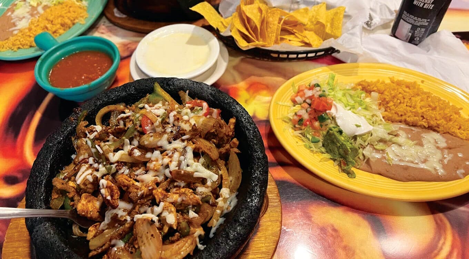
Verify: width of the teal salsa bowl at pixel (68, 50) > 3.1 inches?
Answer: yes
Estimate the physical length of the white bowl at pixel (201, 77) from the picture.
Answer: 5.6 inches
What's the distance from my viewpoint to the black chip basket?
Answer: 20.5 inches
Find the depth of the sliced onion at pixel (234, 172).
Answer: 12.5 inches
